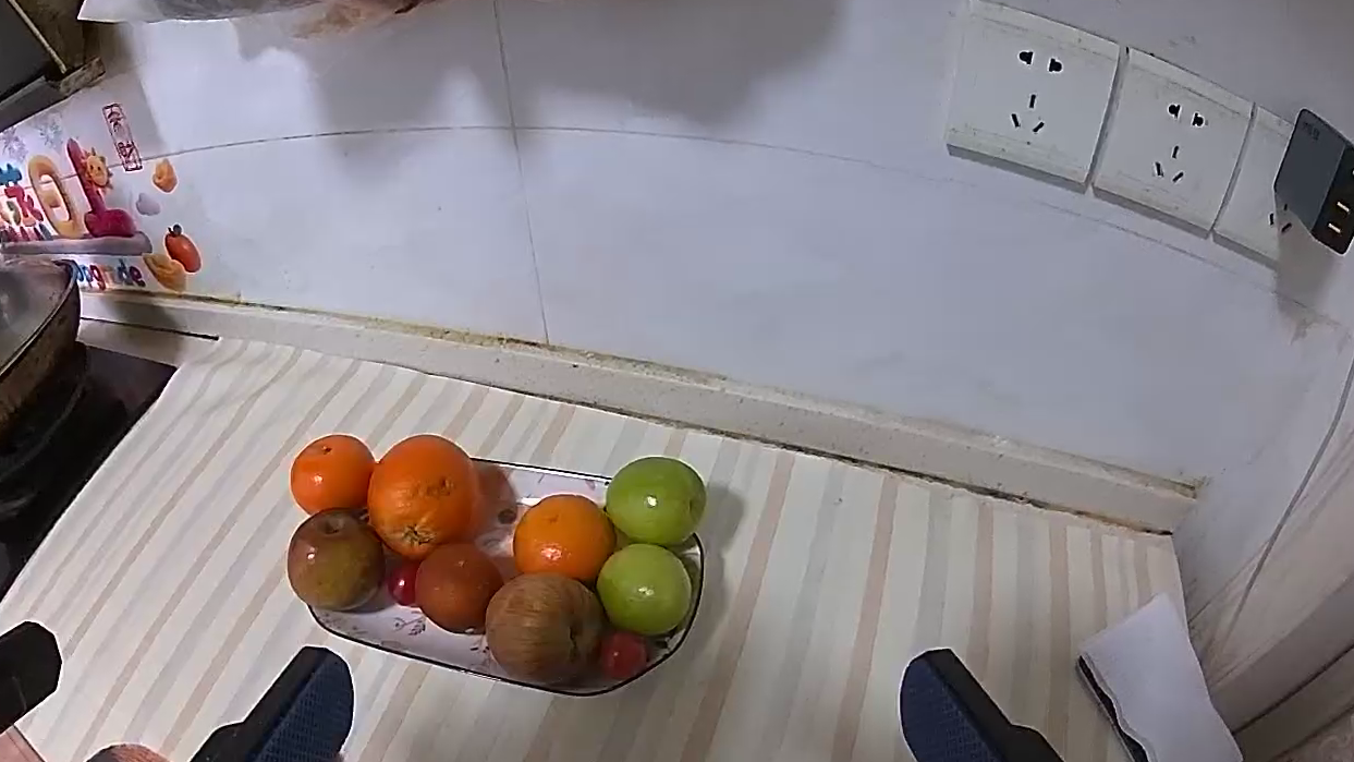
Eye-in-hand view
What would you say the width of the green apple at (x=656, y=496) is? It measures about 2.3 in.
